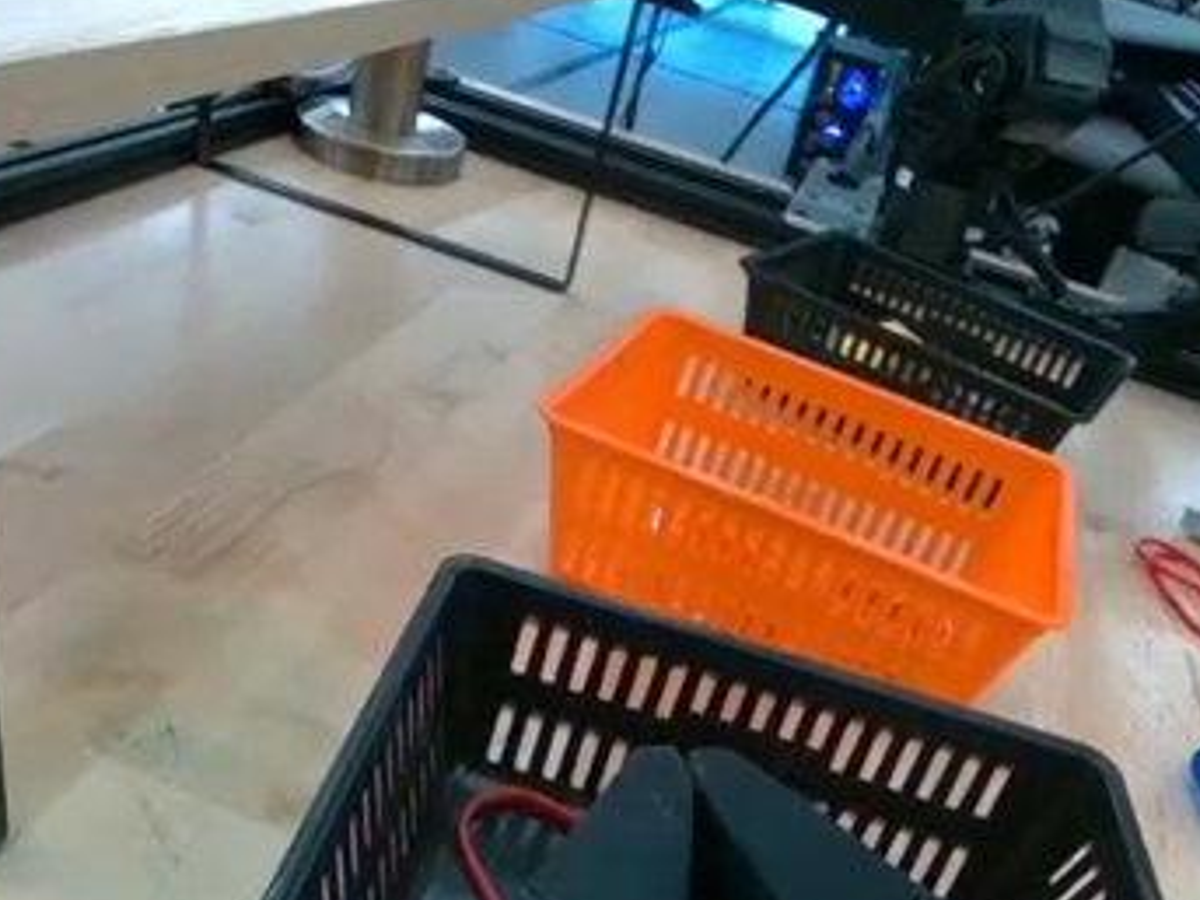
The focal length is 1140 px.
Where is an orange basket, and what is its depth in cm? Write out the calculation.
Location: (764, 513)
Edge pixels: (546, 420), (1073, 596)
Apparent size = √((1073 - 546)² + (596 - 420)²) = 556 px
Actual size ≈ 15.0 cm
Distance from the camera = focal length · actual size / apparent size = 1140 · 15.0 / 556 = 30.8 cm
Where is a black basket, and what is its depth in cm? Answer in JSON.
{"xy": [813, 302], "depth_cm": 46.7}
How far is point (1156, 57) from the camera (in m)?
1.123
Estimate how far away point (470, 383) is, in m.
0.453
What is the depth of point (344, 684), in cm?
29.5
